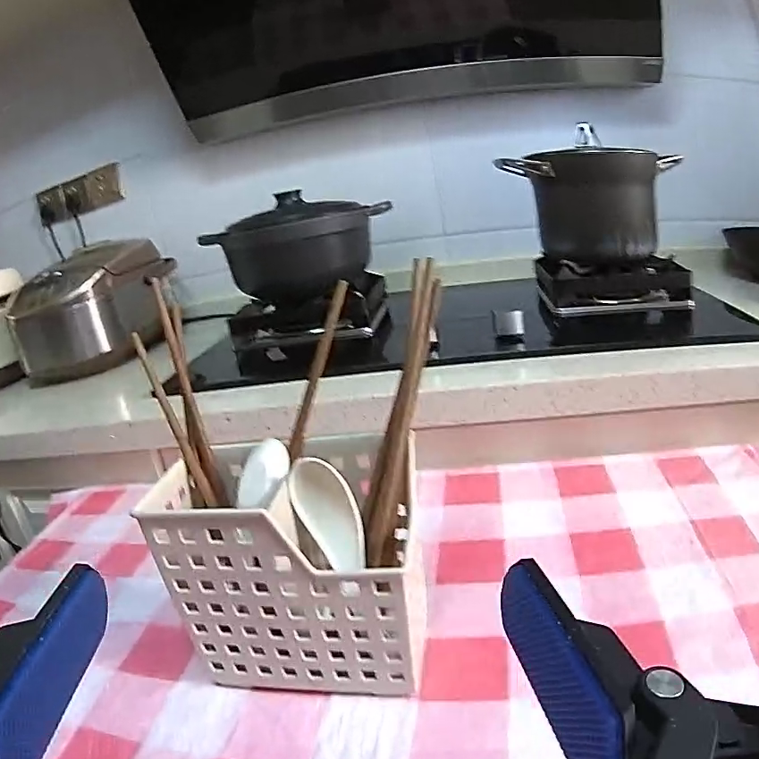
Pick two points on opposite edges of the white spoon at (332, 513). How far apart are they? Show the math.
Real span ≈ 3.3 cm
Edge pixels: (305, 527), (356, 502)
Span in pixels = √((356 − 305)² + (527 − 502)²) = 57 px
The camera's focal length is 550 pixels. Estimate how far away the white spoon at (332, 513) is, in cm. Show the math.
Distance = focal length × real span ÷ span in pixels = 550 × 3.3 ÷ 57 = 31.8 cm
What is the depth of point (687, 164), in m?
0.825
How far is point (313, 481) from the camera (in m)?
0.318
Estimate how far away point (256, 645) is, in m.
0.321
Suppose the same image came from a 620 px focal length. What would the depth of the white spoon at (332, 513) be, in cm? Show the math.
Distance = focal length × real span ÷ span in pixels = 620 × 3.3 ÷ 57 = 35.9 cm
